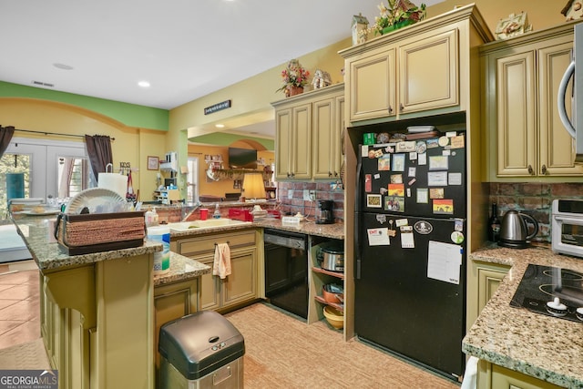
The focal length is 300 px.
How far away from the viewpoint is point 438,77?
6.62 ft

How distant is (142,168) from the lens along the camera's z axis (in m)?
6.07

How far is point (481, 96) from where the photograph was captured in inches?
82.9

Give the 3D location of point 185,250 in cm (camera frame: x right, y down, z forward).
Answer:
(-100, 53, 280)

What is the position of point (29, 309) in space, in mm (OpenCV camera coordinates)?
(-2854, 1251, 3232)

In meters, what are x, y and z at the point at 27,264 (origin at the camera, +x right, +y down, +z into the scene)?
(-4.10, 1.09, 4.61)

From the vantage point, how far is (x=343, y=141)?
2.59 meters

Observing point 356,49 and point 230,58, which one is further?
point 230,58

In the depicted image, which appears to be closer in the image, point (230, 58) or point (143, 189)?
point (230, 58)

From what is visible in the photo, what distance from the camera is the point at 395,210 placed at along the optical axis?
7.36 ft

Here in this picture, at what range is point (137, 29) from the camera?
3047 millimetres

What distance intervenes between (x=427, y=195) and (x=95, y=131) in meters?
5.94

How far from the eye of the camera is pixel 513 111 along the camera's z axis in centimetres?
200

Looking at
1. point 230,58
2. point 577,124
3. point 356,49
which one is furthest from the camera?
point 230,58

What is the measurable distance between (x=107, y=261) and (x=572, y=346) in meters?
1.68

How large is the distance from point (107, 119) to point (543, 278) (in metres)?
6.61

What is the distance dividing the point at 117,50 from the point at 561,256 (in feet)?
15.0

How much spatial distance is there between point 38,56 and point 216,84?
218 cm

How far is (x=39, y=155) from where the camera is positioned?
5094 mm

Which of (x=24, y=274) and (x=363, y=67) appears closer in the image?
(x=363, y=67)

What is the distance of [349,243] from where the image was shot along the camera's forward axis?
2500mm

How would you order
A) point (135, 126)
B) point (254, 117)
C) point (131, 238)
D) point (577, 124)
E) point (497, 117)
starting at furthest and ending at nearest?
point (135, 126) → point (254, 117) → point (497, 117) → point (131, 238) → point (577, 124)

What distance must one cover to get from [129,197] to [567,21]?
4.24 m
